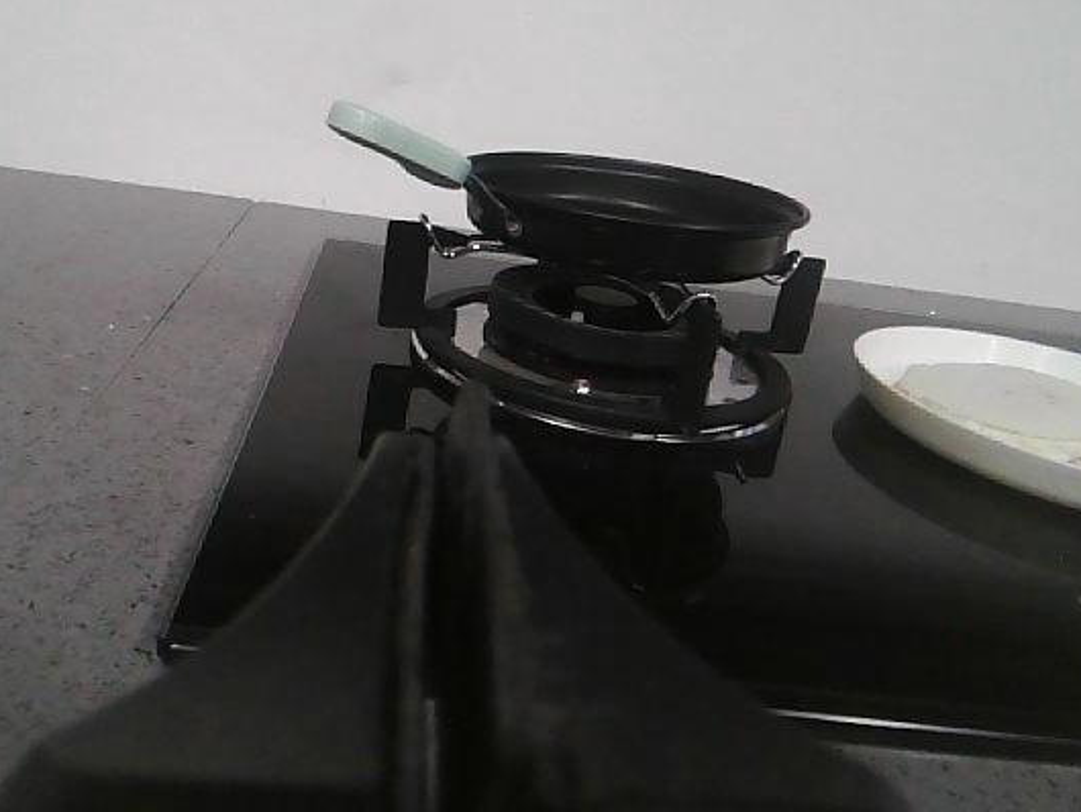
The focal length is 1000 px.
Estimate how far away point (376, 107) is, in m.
0.712
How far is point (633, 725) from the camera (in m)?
0.061
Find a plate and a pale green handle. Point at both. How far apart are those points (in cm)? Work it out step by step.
Plate: pixel (1006, 455), depth ≈ 38.6 cm
Pale green handle: pixel (431, 160), depth ≈ 37.7 cm
Offset in the image plane ≈ 24.7 cm
Depth offset = 38.6 − 37.7 = 0.9 cm
Distance = √(offset in the image plane² + depth offset²) = √(24.7² + 0.9²) = 24.7 cm
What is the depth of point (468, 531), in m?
0.103
